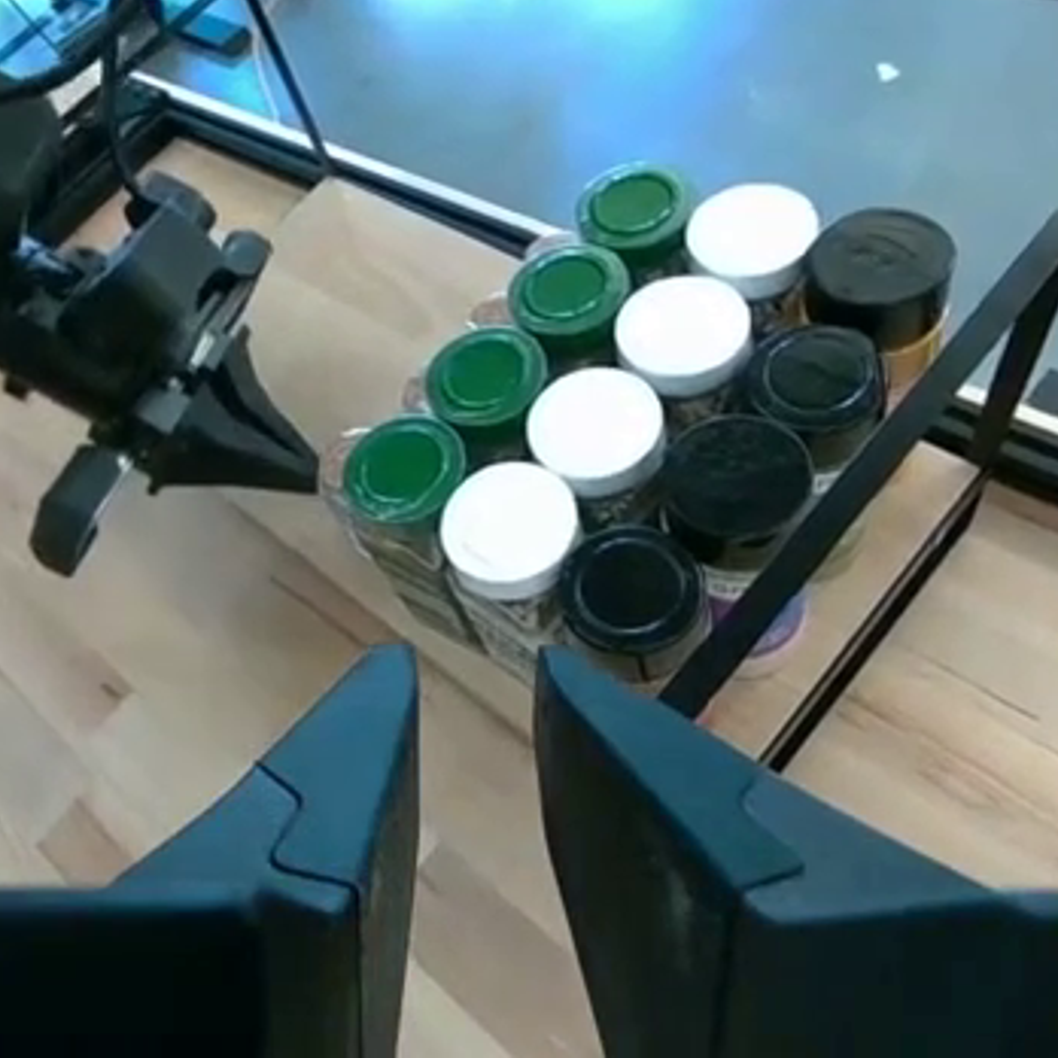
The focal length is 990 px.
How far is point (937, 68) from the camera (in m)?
1.627
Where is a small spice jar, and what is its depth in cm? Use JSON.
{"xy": [512, 509], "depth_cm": 32.0}
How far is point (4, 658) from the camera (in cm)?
55.5
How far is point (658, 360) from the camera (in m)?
0.333
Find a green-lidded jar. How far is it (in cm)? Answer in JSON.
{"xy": [573, 284], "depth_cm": 36.2}
